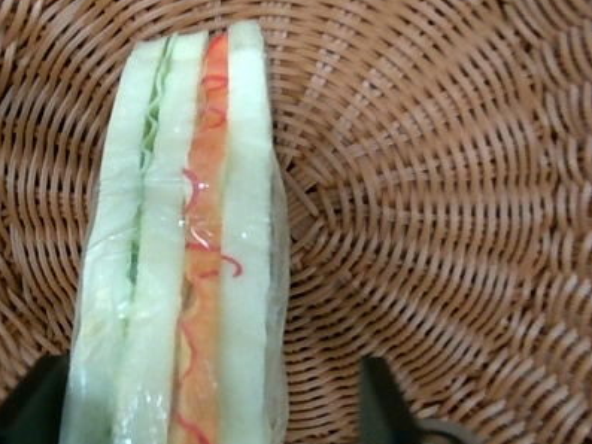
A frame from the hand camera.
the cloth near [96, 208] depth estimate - No cloth in view.
